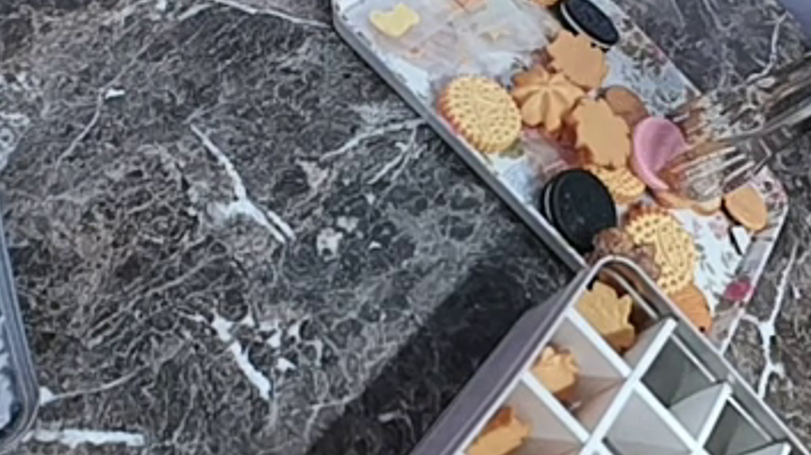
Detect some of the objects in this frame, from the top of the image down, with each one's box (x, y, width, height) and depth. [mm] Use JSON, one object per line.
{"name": "round golden cookie", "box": [547, 32, 62, 60], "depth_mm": 471}
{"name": "round golden cookie", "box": [510, 67, 74, 69], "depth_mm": 430}
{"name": "round golden cookie", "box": [439, 76, 83, 78], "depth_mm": 410}
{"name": "pink round cookie", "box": [632, 117, 55, 74], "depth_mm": 469}
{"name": "round golden cookie", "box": [584, 165, 62, 40], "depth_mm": 448}
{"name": "round golden cookie", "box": [724, 186, 46, 46], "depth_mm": 525}
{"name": "round golden cookie", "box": [623, 205, 75, 89], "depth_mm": 435}
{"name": "round golden cookie", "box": [669, 283, 43, 50], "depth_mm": 449}

